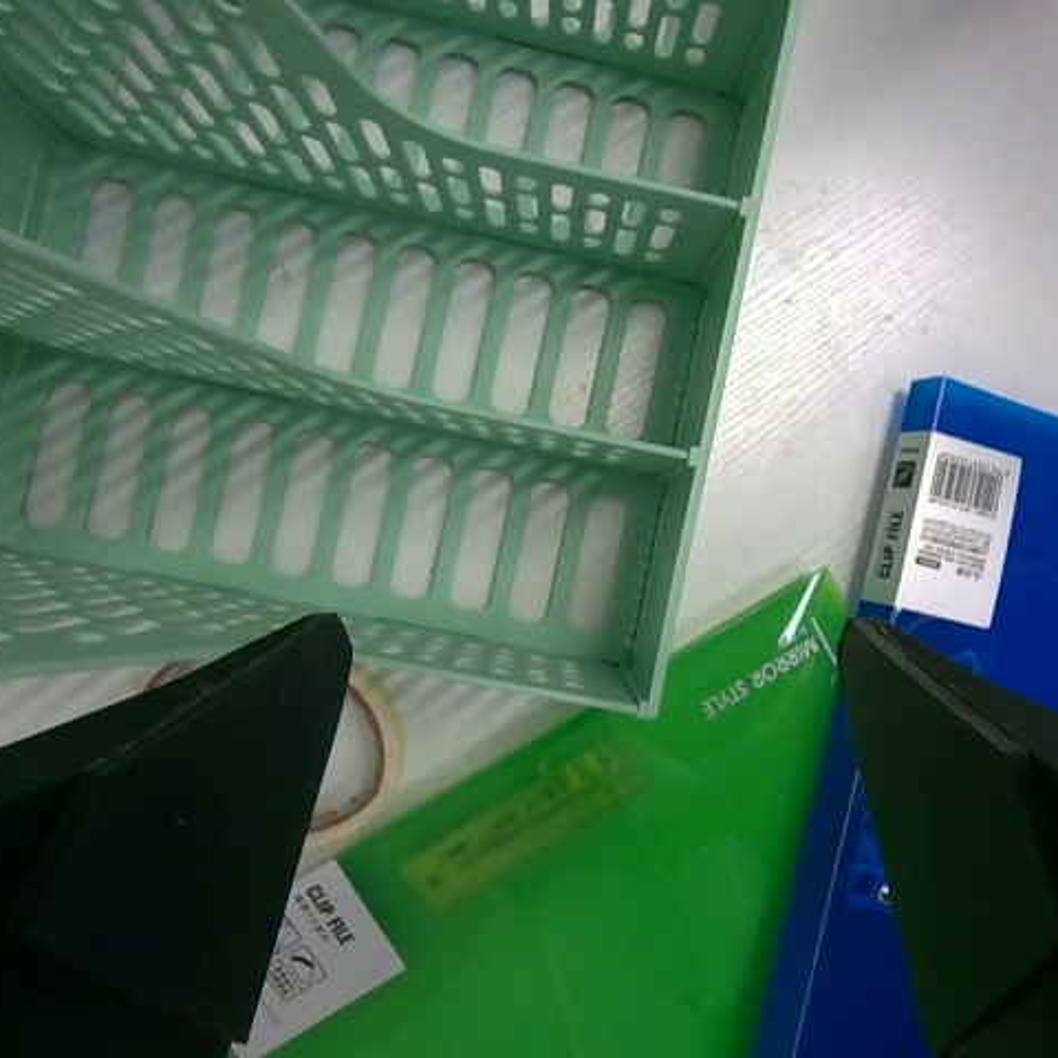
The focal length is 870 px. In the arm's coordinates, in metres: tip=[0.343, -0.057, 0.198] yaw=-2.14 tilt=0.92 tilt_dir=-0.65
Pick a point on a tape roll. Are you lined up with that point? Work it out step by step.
Tape roll: pixel (338, 825)
Where the gripper would land, going straight down: (566, 598)
Gap right in the image ≈ -0.089 m
Gap up in the image ≈ -0.087 m
Image right, in the arm's axes = (cos(yaw), sin(yaw)) = (cos(-2.14), sin(-2.14)) = (-0.539, -0.842)
Image up, in the arm's axes = (-sin(yaw), cos(yaw)) = (0.842, -0.539)
Move = gap right * image right + gap up * image up = -0.089 * (-0.539, -0.842) + (-0.087) * (0.842, -0.539) = (-0.025, 0.122) m
Target = tip + move = (0.343, -0.057) + (-0.025, 0.122) = (0.318, 0.065) m
Distance to move = sqrt((-0.025)^2 + 0.122^2) = 0.125 m
Lined up (within 0.02 m)? 0.125 >= 0.02, so no
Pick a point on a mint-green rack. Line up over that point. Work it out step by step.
Mint-green rack: pixel (327, 303)
Where the gripper would land, going straight down: (566, 598)
Gap right in the image ≈ -0.094 m
Gap up in the image ≈ 0.117 m
Image right, in the arm's axes = (cos(yaw), sin(yaw)) = (cos(-2.14), sin(-2.14)) = (-0.539, -0.842)
Image up, in the arm's axes = (-sin(yaw), cos(yaw)) = (0.842, -0.539)
Move = gap right * image right + gap up * image up = -0.094 * (-0.539, -0.842) + 0.117 * (0.842, -0.539) = (0.149, 0.016) m
Target = tip + move = (0.343, -0.057) + (0.149, 0.016) = (0.492, -0.041) m
Distance to move = sqrt(0.149^2 + 0.016^2) = 0.150 m
Already lined up (within 0.02 m)? 0.150 >= 0.02, so no
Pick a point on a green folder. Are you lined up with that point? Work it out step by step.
Green folder: pixel (583, 902)
Where the gripper would land, going straight down: (566, 598)
Gap right in the image ≈ 0.005 m
Gap up in the image ≈ -0.121 m
Image right, in the arm's axes = (cos(yaw), sin(yaw)) = (cos(-2.14), sin(-2.14)) = (-0.539, -0.842)
Image up, in the arm's axes = (-sin(yaw), cos(yaw)) = (0.842, -0.539)
Move = gap right * image right + gap up * image up = 0.005 * (-0.539, -0.842) + (-0.121) * (0.842, -0.539) = (-0.105, 0.061) m
Target = tip + move = (0.343, -0.057) + (-0.105, 0.061) = (0.238, 0.004) m
Distance to move = sqrt((-0.105)^2 + 0.061^2) = 0.121 m
Lined up (within 0.02 m)? 0.121 >= 0.02, so no
